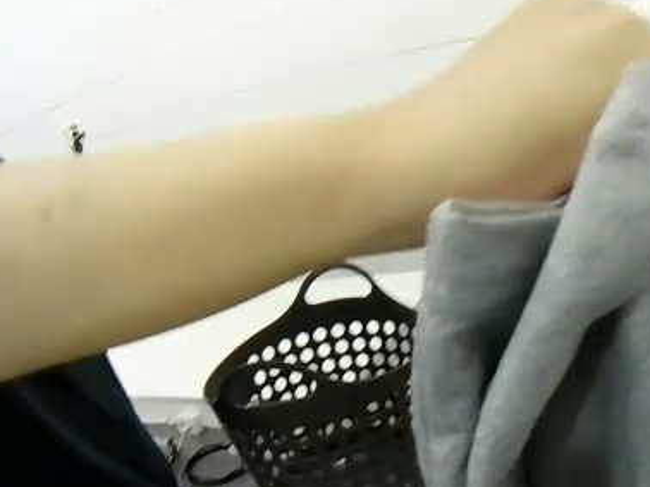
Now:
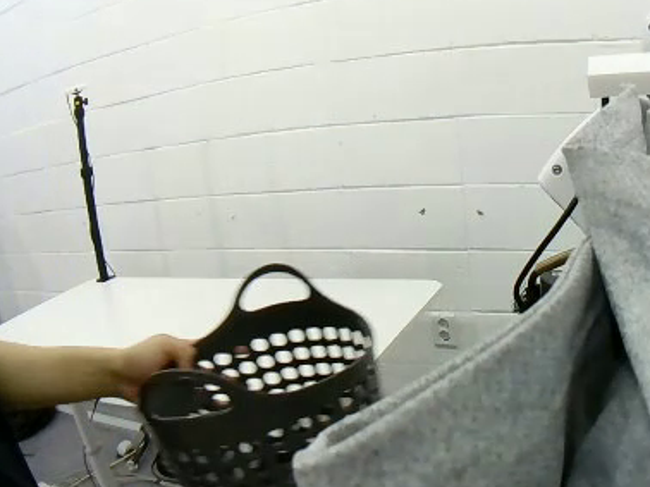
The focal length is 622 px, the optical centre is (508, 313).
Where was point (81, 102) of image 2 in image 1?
[78, 136]
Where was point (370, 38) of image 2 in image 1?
[351, 45]
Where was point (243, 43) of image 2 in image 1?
[229, 63]
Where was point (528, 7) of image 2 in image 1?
out of view
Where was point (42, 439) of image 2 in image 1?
hidden
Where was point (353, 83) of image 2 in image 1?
[339, 90]
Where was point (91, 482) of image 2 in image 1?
out of view
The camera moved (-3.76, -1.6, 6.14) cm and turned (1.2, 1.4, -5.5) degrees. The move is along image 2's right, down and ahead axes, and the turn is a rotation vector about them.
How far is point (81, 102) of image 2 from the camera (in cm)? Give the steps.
Same point in image 1: (78, 136)
Lens distortion: too large to triangulate
Estimated depth ≈ 141.4 cm
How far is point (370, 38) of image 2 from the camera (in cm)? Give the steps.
Same point in image 1: (351, 45)
Lens distortion: too large to triangulate
Estimated depth ≈ 161.3 cm
